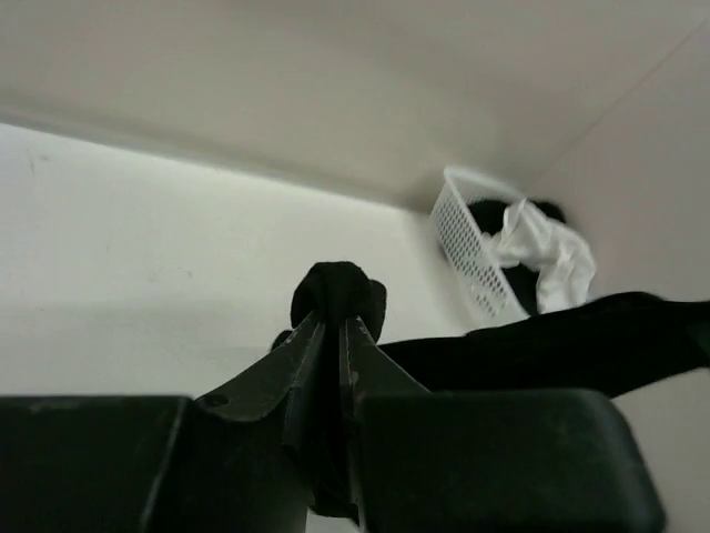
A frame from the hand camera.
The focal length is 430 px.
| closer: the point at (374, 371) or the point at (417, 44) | point at (374, 371) |
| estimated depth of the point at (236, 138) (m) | 0.650 |
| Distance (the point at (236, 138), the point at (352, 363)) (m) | 0.621 |
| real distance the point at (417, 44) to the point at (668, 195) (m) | 0.481 |
